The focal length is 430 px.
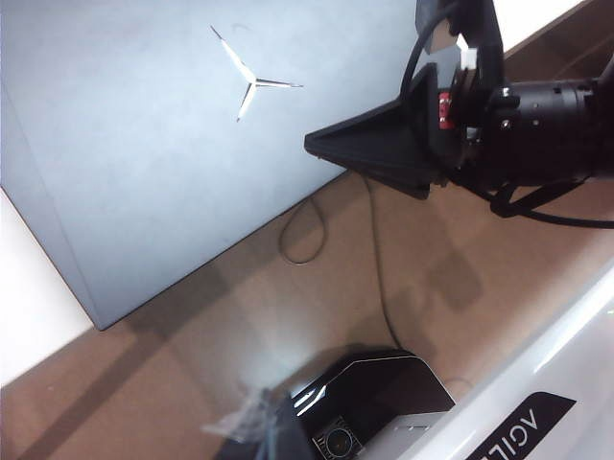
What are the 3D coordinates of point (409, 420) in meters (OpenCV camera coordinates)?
(0.176, 0.355, 0.821)

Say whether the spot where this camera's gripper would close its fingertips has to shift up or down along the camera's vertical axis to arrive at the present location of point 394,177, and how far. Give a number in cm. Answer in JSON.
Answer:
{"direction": "up", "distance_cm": 7.1}

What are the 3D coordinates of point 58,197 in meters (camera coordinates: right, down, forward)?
(-0.163, -0.021, 0.278)

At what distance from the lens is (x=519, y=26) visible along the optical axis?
44.1 centimetres

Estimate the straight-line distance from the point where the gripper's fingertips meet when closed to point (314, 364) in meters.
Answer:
0.963

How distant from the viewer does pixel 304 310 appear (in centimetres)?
105.4

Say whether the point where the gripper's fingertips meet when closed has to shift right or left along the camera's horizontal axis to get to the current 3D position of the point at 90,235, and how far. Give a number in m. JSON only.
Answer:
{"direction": "left", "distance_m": 0.132}

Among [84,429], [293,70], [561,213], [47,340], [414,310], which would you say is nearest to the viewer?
[47,340]

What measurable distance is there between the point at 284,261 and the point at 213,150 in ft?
2.579

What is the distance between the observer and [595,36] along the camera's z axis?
1.589m

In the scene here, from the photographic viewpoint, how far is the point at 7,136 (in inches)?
11.13

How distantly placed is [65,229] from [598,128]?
0.307 m

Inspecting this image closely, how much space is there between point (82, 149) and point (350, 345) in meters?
0.861

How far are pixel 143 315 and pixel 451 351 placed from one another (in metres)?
0.745

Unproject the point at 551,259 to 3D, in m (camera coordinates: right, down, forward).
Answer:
(0.669, 0.080, 1.241)

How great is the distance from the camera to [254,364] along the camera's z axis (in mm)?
993

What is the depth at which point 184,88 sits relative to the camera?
32.1 cm

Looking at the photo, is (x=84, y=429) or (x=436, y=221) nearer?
(x=84, y=429)

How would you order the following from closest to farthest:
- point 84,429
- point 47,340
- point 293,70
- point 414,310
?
point 47,340 < point 293,70 < point 84,429 < point 414,310

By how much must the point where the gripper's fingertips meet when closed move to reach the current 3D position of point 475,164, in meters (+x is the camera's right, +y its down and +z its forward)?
(0.098, -0.075, 0.146)

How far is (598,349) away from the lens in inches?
13.41

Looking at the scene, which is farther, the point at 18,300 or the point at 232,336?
the point at 232,336

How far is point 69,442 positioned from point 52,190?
82.5 cm

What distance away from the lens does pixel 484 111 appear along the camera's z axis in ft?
0.727

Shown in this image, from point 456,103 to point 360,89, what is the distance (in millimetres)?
147

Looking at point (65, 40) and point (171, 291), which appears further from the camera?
point (171, 291)

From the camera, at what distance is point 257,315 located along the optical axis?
1.029 meters
